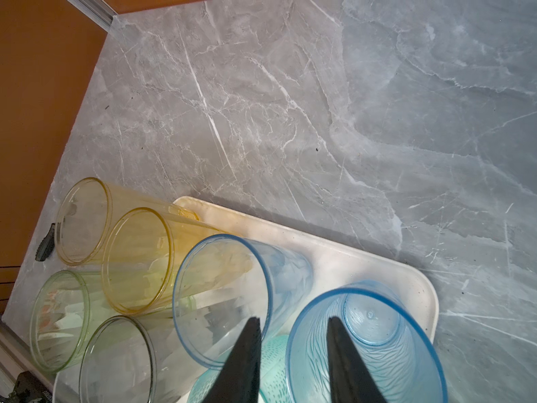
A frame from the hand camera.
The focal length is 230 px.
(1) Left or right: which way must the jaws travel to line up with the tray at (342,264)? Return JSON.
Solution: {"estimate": "right"}
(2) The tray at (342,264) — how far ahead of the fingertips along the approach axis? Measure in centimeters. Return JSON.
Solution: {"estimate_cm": 14.4}
